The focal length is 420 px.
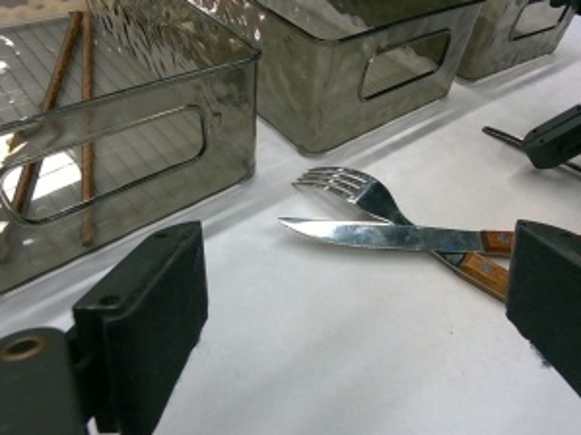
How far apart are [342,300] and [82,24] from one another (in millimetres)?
313

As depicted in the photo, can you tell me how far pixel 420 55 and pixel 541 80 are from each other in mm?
132

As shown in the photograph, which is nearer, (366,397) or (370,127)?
(366,397)

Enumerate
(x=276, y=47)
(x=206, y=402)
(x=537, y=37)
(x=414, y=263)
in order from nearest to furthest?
1. (x=206, y=402)
2. (x=414, y=263)
3. (x=276, y=47)
4. (x=537, y=37)

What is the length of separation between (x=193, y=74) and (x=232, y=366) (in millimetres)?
121

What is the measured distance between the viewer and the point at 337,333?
7.32 inches

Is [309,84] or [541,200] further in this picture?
[541,200]

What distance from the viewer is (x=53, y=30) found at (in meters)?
0.353

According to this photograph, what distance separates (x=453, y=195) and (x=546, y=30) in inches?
9.02

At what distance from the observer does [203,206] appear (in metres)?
0.233

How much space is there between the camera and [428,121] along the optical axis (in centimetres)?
30.5

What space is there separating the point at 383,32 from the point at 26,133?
176mm

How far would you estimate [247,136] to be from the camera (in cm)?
22.4

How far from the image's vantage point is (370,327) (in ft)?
0.619

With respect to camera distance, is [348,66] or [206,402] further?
[348,66]

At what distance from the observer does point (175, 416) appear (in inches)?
6.31

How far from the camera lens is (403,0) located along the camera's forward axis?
330mm

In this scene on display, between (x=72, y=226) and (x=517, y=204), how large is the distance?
241mm

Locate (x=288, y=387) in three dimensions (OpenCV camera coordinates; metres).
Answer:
(0.000, 0.068, 0.169)

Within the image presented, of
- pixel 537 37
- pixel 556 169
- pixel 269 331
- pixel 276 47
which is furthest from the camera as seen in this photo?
pixel 537 37

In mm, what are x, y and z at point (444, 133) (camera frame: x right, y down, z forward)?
(111, -61, 296)

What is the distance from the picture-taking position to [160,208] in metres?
0.215

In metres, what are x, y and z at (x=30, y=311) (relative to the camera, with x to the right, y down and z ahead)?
(-0.109, 0.040, 0.187)
